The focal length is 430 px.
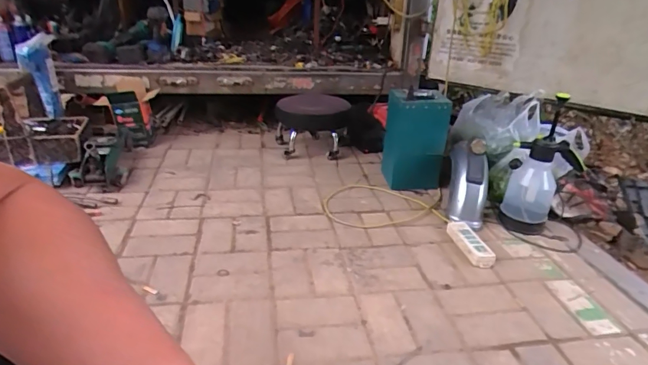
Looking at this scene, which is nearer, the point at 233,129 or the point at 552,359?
the point at 552,359

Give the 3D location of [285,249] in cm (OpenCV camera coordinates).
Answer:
(-10.5, 18.5, 117.6)

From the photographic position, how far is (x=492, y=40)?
62.44 inches

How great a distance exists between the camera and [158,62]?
1.845 metres

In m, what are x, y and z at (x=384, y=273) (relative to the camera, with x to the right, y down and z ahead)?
(0.156, 0.235, 1.098)

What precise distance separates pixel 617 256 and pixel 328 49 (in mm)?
1442

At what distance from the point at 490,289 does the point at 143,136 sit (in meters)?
1.442

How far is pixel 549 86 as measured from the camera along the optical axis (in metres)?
1.539

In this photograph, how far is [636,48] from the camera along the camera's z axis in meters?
1.388

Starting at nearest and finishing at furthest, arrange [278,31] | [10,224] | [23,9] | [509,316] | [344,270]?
[10,224]
[509,316]
[344,270]
[23,9]
[278,31]

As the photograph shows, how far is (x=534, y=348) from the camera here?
892 mm

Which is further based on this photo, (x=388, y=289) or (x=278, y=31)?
(x=278, y=31)

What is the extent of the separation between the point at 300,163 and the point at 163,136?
26.97 inches

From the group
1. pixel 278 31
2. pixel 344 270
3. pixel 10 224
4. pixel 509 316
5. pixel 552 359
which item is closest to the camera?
pixel 10 224

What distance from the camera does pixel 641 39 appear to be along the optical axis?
1.371m

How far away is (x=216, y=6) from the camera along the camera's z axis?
223.7cm

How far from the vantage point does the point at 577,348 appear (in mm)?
896

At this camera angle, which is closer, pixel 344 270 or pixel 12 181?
pixel 12 181

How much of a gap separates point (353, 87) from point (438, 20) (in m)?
0.444

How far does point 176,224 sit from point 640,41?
157.2cm

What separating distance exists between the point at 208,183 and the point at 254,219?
32.5cm

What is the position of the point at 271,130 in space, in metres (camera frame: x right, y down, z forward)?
(-0.254, -0.248, 2.050)

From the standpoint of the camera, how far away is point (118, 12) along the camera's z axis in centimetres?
203.2
